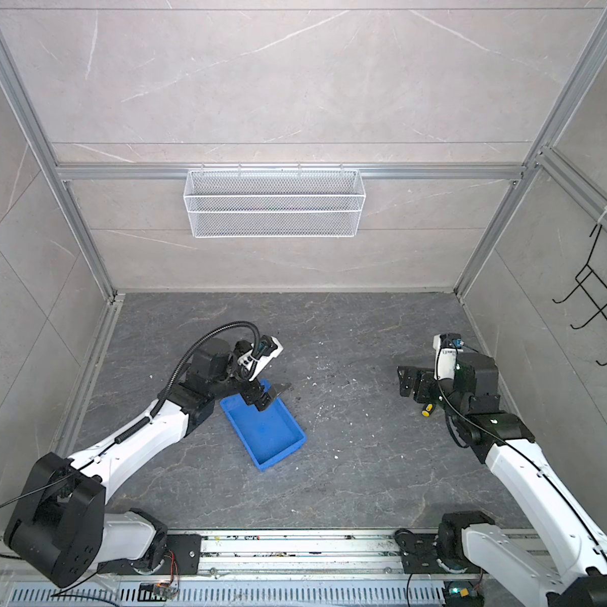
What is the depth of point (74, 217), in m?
1.016
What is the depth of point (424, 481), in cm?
84.8
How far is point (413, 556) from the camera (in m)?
0.744
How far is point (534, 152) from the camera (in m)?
0.900
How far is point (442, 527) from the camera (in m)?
0.677
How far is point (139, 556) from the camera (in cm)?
63.0
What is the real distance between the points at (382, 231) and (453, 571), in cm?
85.1
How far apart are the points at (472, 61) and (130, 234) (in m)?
0.944
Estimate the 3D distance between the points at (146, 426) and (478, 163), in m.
0.992
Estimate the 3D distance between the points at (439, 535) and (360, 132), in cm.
87.8
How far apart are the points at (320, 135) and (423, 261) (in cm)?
54.2
